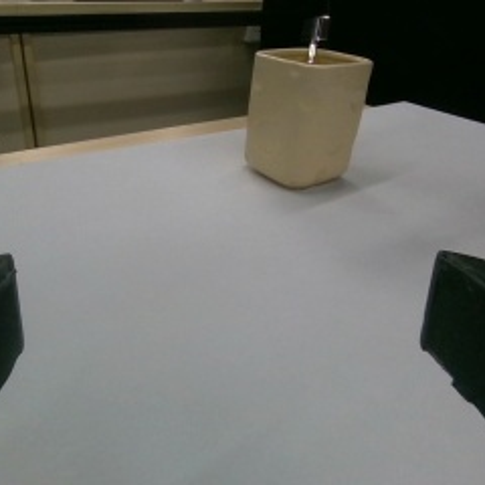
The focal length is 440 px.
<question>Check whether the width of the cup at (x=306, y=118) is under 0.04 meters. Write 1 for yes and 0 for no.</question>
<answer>0</answer>
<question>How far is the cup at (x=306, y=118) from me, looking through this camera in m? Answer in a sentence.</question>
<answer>It's roughly 0.359 meters from the lens.</answer>
